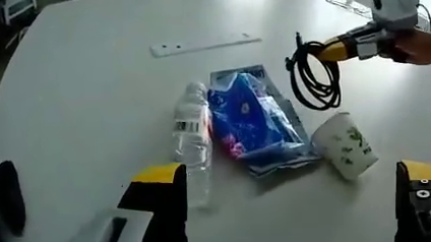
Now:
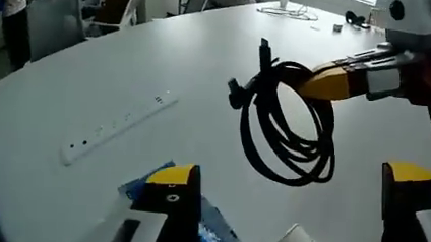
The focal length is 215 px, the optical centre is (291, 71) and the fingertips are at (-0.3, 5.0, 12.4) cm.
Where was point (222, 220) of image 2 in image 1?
[291, 107]
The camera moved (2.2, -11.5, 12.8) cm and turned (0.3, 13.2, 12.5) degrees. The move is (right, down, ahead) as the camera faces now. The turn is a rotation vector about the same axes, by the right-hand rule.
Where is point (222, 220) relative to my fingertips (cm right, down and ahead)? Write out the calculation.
In image 1: (291, 107)
Lens distortion: too large to triangulate
Depth ≈ 20.9 cm
Right of the camera ≈ -8.6 cm
Down from the camera ≈ 18.4 cm
From the fingertips = (right, down, depth) − fingertips = (-8.6, 18.4, 20.9) − (-0.3, 5.0, 12.4) = (-8.3, 13.4, 8.5) cm
Between the fingers? no
